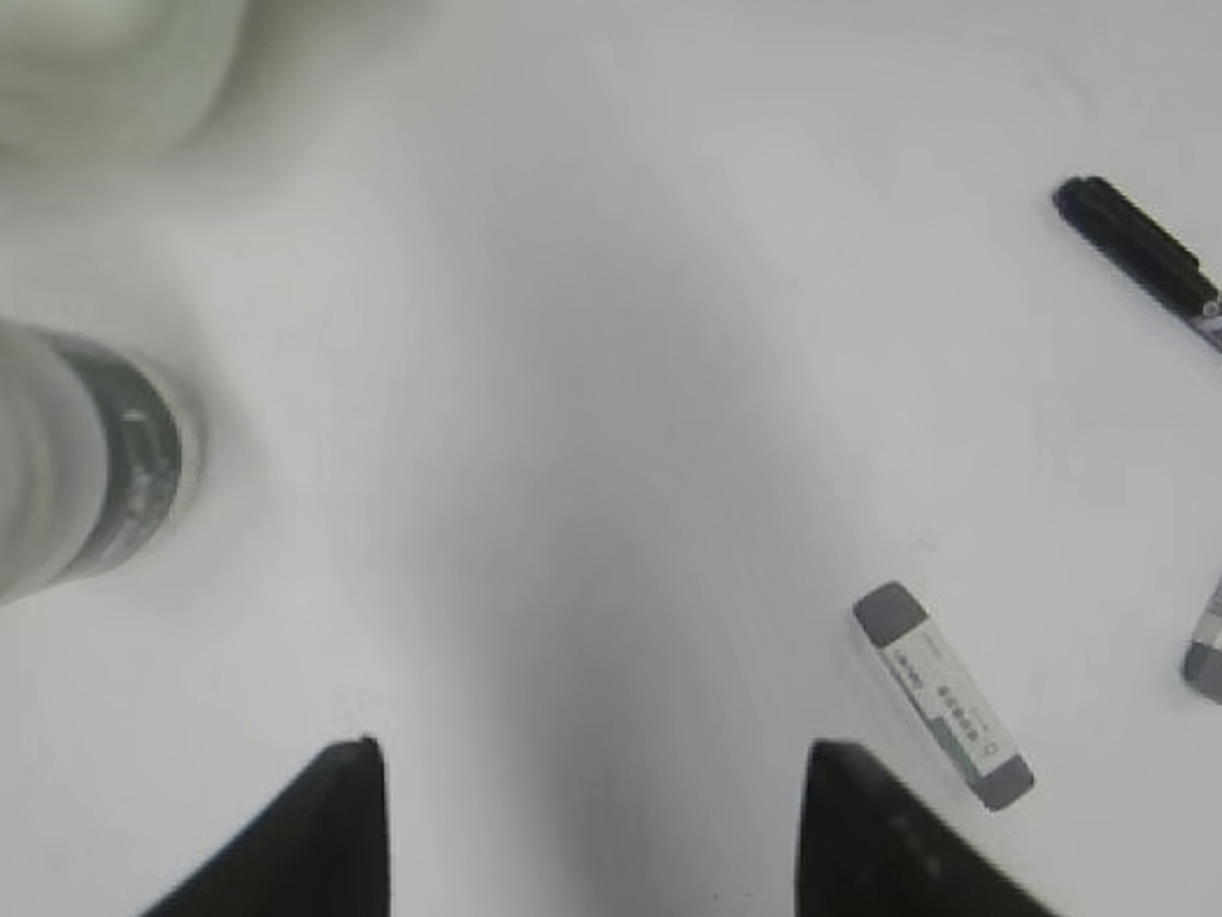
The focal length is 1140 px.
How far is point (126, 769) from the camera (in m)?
0.299
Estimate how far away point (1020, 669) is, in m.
0.316
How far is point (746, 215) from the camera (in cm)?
29.9
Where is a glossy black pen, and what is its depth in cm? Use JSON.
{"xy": [1104, 215], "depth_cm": 29.9}
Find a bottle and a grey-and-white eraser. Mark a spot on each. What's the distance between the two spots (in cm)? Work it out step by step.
Bottle: pixel (5, 459), depth ≈ 18.0 cm
Grey-and-white eraser: pixel (943, 692), depth ≈ 31.4 cm
Difference across the image ≈ 19.8 cm
Depth difference = 31.4 − 18.0 = 13.4 cm
Straight-line distance = √(difference across the image² + depth difference²) = √(19.8² + 13.4²) = 23.9 cm
